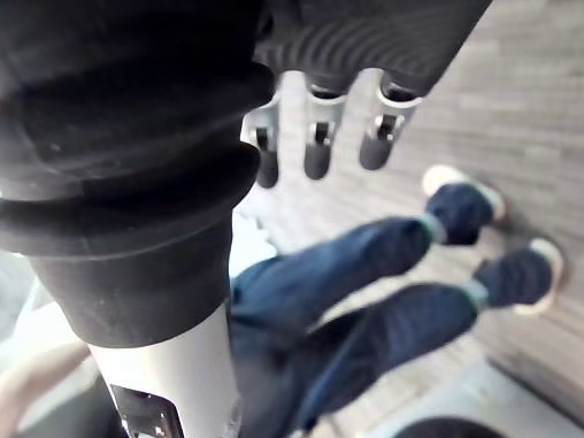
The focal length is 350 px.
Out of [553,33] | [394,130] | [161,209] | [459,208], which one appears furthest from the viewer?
[459,208]

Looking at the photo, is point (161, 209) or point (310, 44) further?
point (310, 44)

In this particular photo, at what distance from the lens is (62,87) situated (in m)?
0.042

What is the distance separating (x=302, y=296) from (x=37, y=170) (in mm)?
616

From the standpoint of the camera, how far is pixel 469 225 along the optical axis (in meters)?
0.766

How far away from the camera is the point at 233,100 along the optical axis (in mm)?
58

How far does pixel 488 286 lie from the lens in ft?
2.251

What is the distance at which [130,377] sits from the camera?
68mm

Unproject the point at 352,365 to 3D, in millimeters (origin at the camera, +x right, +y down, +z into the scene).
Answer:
(110, 265, 631)

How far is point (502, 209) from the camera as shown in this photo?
843mm

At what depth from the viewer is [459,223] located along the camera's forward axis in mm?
756

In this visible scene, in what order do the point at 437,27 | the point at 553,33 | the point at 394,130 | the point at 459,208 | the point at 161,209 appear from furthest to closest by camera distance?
1. the point at 459,208
2. the point at 553,33
3. the point at 394,130
4. the point at 437,27
5. the point at 161,209

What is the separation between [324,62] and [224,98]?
0.053 meters

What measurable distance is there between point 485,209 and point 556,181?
0.141 meters

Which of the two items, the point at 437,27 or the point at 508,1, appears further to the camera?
the point at 508,1

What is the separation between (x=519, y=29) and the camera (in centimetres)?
64.3

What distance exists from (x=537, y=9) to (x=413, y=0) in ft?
2.404

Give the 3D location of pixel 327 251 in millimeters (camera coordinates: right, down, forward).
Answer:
(70, 64, 689)

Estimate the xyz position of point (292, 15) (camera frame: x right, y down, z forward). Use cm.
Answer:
(0.0, -4.1, 7.0)

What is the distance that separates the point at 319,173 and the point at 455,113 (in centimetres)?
80.0

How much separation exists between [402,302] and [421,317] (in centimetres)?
4.2

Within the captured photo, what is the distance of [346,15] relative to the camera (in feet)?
0.263
